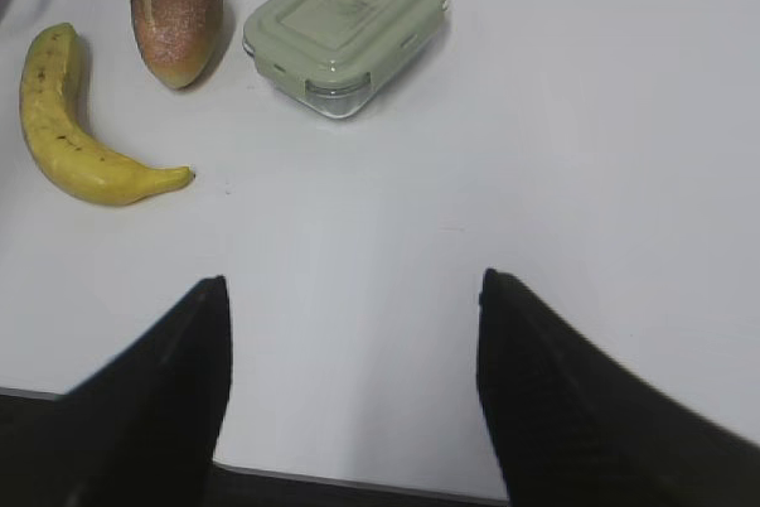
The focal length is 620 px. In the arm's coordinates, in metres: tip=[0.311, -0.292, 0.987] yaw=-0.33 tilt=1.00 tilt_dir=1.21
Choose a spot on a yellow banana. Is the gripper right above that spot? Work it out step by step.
Yellow banana: at (92, 172)
Going straight down, the gripper lands at: (326, 489)
Offset right in the image ≈ -0.149 m
Offset up in the image ≈ 0.183 m
Image right, in the arm's axes = (cos(yaw), sin(yaw)) = (cos(-0.33), sin(-0.33)) = (0.946, -0.324)
Image up, in the arm's axes = (-sin(yaw), cos(yaw)) = (0.324, 0.946)
Move = offset right × image right + offset up × image up = -0.149 × (0.946, -0.324) + 0.183 × (0.324, 0.946) = (-0.082, 0.221) m
New position = tip + move = (0.311, -0.292) + (-0.082, 0.221) = (0.229, -0.071) m
Length of the move = √((-0.082)² + 0.221²) = 0.236 m
Lined up (within 0.02 m)? 0.236 ≥ 0.02, so no
